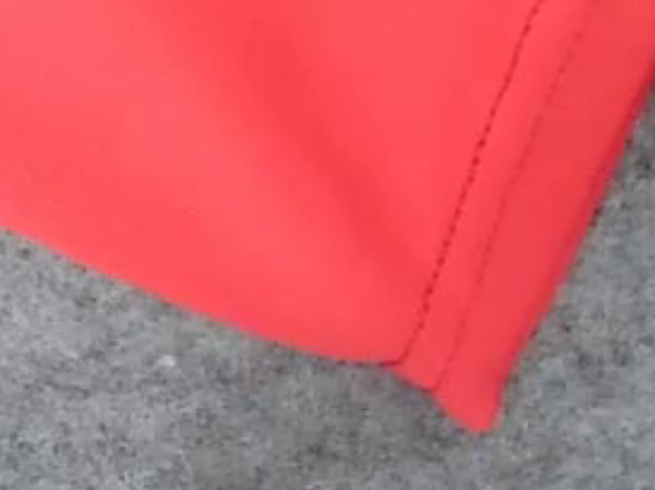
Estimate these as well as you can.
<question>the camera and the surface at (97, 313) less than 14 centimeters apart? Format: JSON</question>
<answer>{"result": false}</answer>
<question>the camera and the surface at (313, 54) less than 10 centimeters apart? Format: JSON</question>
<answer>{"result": false}</answer>
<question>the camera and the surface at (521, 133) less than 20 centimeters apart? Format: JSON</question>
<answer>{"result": true}</answer>
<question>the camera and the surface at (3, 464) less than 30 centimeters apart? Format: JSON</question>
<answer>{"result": true}</answer>
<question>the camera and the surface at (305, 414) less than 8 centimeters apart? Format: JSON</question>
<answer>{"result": false}</answer>
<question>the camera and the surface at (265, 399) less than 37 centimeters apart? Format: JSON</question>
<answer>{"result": true}</answer>
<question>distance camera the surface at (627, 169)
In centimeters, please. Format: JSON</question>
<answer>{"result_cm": 16.3}</answer>
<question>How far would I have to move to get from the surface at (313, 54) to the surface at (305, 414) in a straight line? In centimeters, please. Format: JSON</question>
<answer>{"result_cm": 6.0}</answer>
